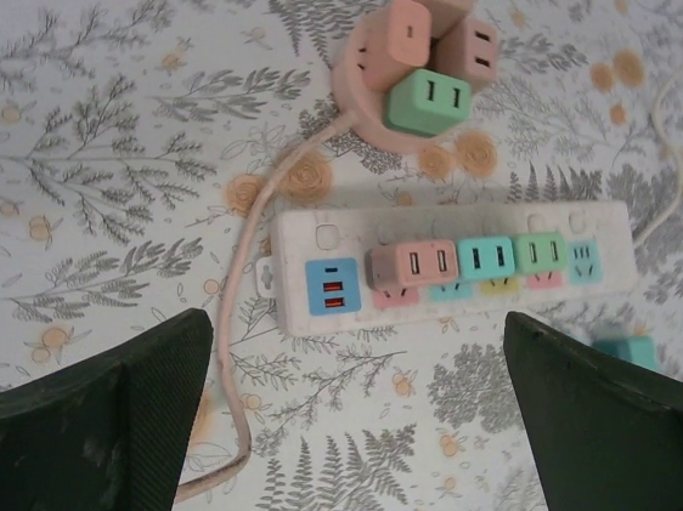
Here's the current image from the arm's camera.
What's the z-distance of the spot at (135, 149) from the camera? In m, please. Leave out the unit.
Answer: 0.296
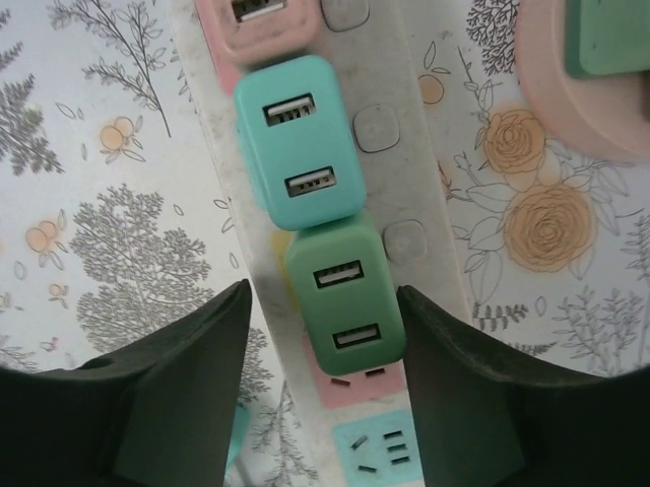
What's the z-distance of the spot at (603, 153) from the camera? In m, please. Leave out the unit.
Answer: 0.155
